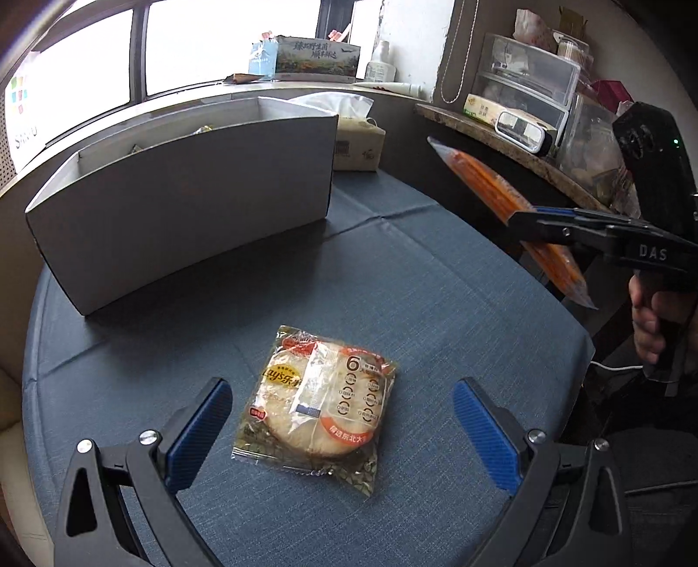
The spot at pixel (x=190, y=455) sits 7 cm from the camera.
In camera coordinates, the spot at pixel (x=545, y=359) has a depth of 20 cm.
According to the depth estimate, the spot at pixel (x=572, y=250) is 12 cm from the camera.
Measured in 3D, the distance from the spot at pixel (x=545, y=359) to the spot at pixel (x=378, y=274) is 19 cm.
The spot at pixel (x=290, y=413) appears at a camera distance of 13 cm.
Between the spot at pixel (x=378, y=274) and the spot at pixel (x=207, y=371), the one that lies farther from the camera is the spot at pixel (x=378, y=274).
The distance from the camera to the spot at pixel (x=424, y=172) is 75 cm.
